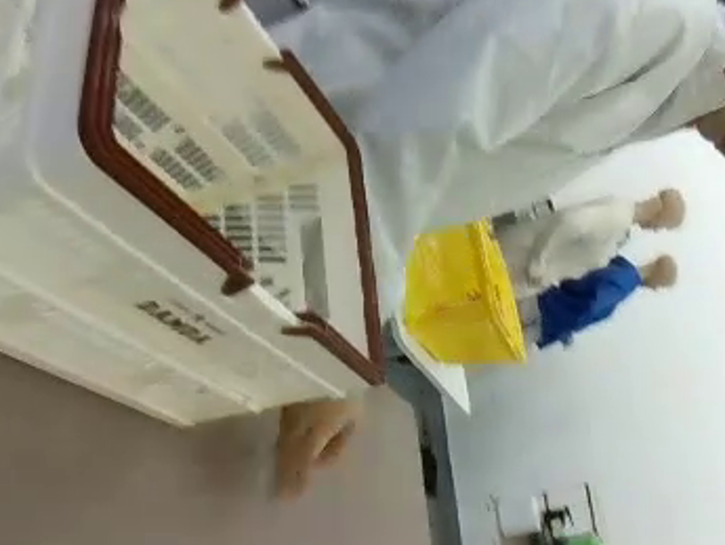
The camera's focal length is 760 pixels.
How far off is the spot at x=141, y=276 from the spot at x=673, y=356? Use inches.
173.2
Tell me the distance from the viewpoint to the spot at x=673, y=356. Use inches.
169.7
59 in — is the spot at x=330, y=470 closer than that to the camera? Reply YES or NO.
YES
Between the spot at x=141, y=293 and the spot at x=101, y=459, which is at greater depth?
spot at x=101, y=459
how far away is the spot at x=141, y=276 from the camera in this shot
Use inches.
16.6
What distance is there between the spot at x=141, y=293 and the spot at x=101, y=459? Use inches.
7.4
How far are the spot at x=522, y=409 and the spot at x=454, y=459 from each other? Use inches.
21.5
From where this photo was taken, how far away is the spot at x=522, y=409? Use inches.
182.5
